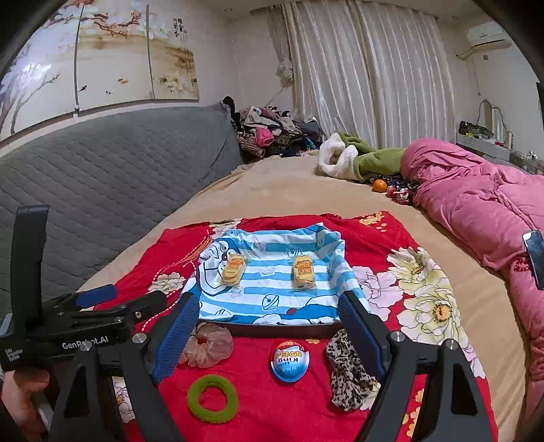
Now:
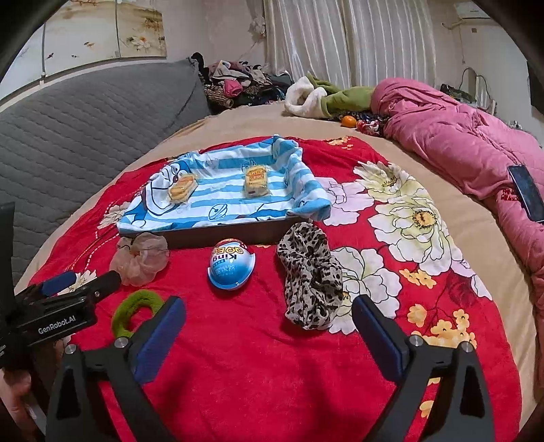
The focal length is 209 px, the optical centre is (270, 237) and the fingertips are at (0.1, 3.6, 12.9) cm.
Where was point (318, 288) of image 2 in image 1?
[356, 383]
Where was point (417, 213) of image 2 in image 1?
[437, 307]
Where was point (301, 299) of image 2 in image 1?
[344, 392]
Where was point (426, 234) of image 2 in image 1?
[441, 327]
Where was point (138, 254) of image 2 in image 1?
[204, 342]
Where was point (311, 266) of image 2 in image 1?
[352, 364]
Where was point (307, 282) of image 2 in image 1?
[350, 381]
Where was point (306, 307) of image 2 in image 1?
[347, 398]
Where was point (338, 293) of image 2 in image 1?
[369, 386]
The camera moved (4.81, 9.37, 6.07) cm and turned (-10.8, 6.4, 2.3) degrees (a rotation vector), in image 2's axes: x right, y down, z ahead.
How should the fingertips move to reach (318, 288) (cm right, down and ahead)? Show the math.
Match in image 1: (356, 383)
Lens distortion: too large to triangulate
Estimated depth ≈ 18.5 cm
Right of the camera ≈ 4.4 cm
Down from the camera ≈ 4.7 cm
Offset = (right, down, depth) - fingertips = (4.4, 4.7, 18.5) - (0.1, 3.6, 12.9) = (4.3, 1.1, 5.6) cm
Would closing now pinch that exact spot? no
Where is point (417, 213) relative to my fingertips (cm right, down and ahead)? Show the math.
Match in image 1: (437, 307)
Lens distortion: too large to triangulate
Estimated depth ≈ 25.6 cm
Right of the camera ≈ 22.0 cm
Down from the camera ≈ -3.6 cm
Offset = (right, down, depth) - fingertips = (22.0, -3.6, 25.6) - (0.1, 3.6, 12.9) = (21.9, -7.2, 12.7) cm
Would closing now pinch that exact spot? no
